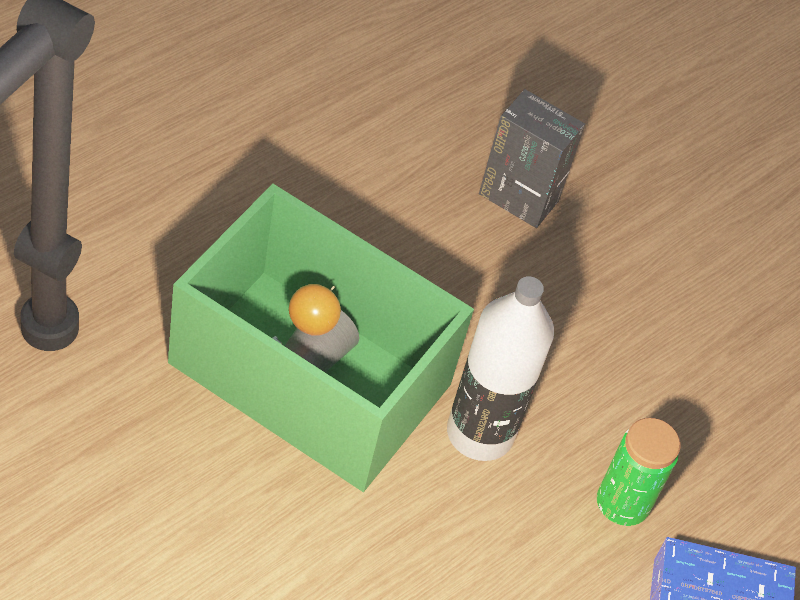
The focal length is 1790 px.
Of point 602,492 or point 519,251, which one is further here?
point 519,251

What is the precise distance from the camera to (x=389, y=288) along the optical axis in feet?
7.263

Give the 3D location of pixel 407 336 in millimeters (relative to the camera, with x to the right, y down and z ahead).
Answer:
(9, 46, 2261)

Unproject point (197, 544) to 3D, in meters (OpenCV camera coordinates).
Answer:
(-0.239, 0.288, 2.116)

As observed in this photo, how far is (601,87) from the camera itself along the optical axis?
264.1cm

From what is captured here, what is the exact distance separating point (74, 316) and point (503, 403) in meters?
0.548

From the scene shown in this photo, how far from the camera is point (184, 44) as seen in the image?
2.572m

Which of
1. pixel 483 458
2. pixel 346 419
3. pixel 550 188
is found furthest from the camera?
pixel 550 188

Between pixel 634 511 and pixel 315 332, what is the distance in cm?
44.5

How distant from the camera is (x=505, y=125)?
7.751 ft

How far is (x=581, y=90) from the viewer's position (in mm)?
2631

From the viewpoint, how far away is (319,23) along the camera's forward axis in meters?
2.634

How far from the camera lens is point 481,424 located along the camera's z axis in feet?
7.133

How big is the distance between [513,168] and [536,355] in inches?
16.82

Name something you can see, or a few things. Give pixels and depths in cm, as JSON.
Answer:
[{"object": "box", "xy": [531, 158], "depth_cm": 237.7}, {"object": "bottle", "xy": [501, 372], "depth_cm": 207.9}]

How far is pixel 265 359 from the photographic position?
2112mm

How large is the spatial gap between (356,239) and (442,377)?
0.202m
